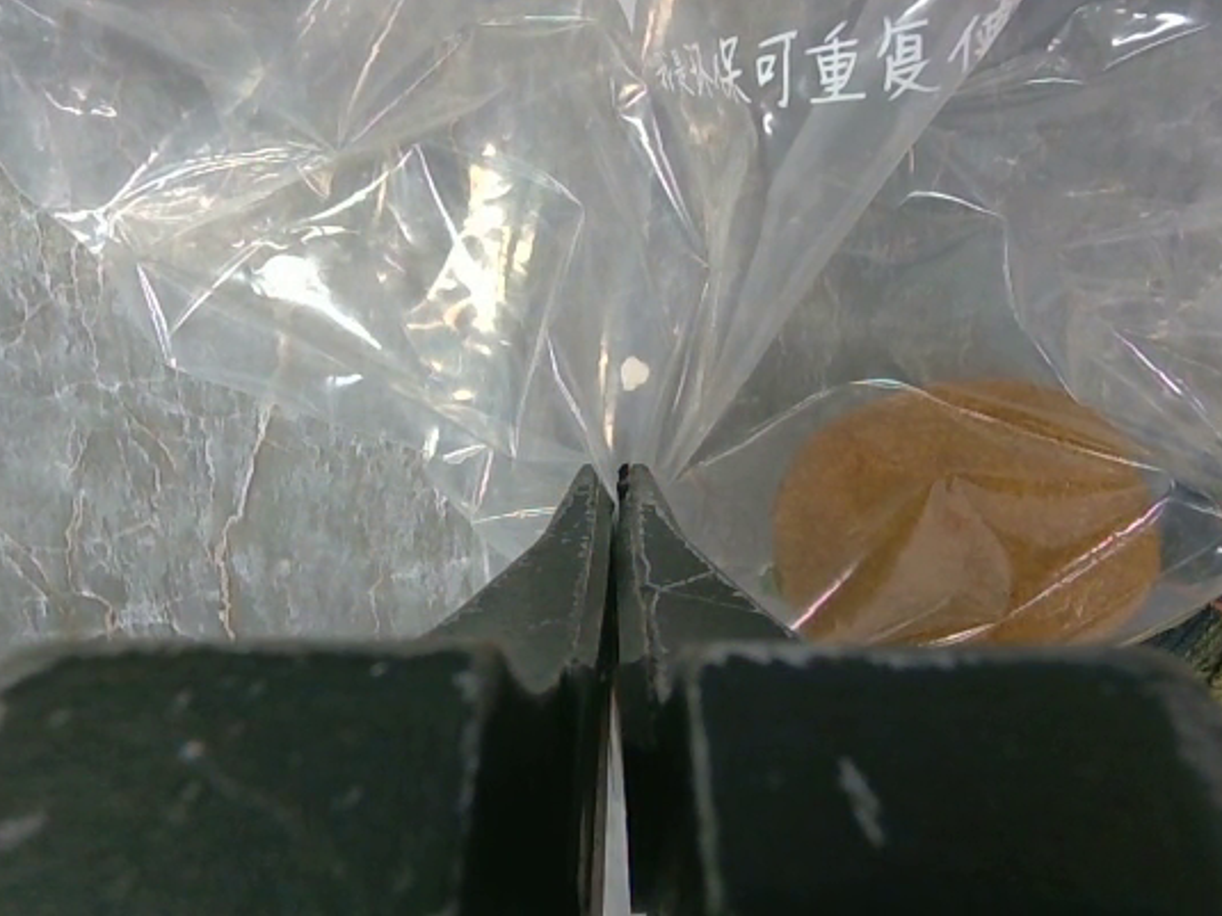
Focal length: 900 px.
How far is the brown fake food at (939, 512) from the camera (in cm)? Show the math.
True size: about 7.5 cm
Edges: (775, 512), (1154, 512)
Size in pixels = 1154 - 775 = 379 px
Depth = focal length * true size / size in pixels = 900 * 7.5 / 379 = 17.8 cm
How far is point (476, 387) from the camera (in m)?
0.19
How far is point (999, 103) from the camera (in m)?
0.18
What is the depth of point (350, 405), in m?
0.20
